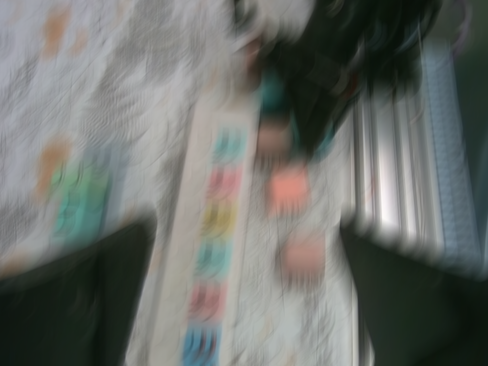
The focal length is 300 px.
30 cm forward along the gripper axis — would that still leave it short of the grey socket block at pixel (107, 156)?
Nope.
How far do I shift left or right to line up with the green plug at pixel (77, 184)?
16.3 cm to the left.
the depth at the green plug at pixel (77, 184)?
29.1 cm.
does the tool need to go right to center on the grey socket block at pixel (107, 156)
Nope.
